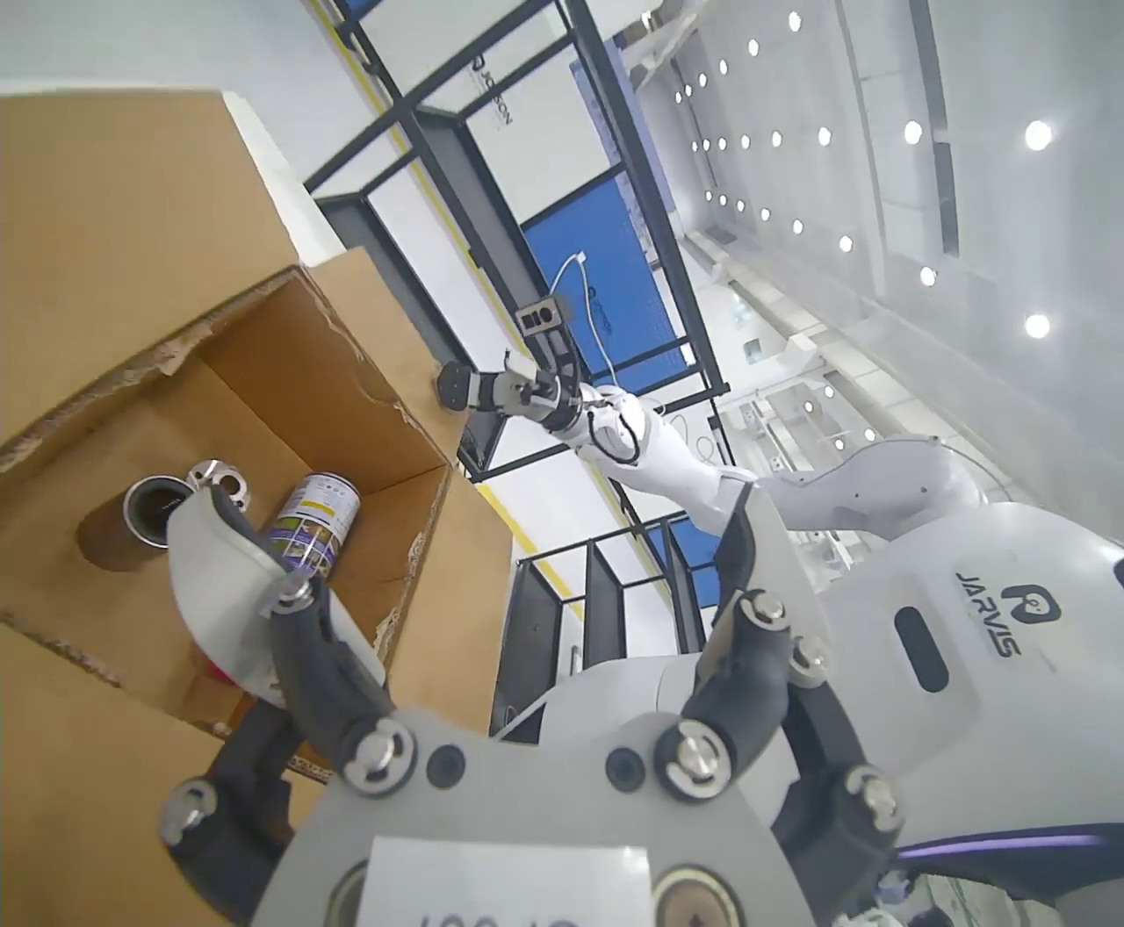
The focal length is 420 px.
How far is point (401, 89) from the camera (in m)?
2.407
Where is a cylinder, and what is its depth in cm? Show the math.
Position in the image: (123, 532)
Endpoints: (119, 493), (158, 555)
Size in pixels = sqrt((158 - 119)^2 + (555 - 493)^2) = 73 px
Actual size: about 4.7 cm
Depth = focal length * actual size / size in pixels = 420 * 4.7 / 73 = 27.0 cm
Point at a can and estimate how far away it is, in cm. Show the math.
Position in the image: (310, 529)
Endpoints: (284, 505), (346, 536)
Size in pixels = sqrt((346 - 284)^2 + (536 - 505)^2) = 69 px
Actual size: about 6.3 cm
Depth = focal length * actual size / size in pixels = 420 * 6.3 / 69 = 38.3 cm
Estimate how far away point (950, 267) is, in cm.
359.4
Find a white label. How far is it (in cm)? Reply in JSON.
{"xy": [419, 883], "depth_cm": 4.3}
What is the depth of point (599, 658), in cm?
148.6
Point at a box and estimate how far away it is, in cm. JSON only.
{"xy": [169, 333], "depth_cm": 21.8}
